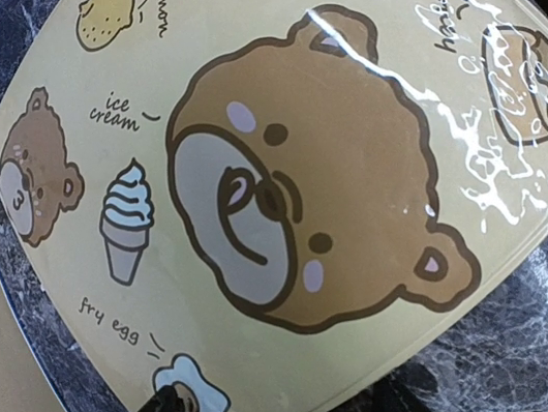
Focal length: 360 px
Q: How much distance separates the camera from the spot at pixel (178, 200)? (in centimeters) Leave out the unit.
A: 9.7
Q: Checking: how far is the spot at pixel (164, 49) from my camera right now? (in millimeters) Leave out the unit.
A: 98
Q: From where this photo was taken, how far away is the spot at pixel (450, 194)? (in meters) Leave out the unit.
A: 0.076
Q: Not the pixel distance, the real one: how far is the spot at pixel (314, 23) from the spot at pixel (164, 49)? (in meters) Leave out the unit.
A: 0.046
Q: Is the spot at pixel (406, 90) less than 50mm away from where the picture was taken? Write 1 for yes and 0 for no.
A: 0
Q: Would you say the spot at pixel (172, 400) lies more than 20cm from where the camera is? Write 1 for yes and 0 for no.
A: 0
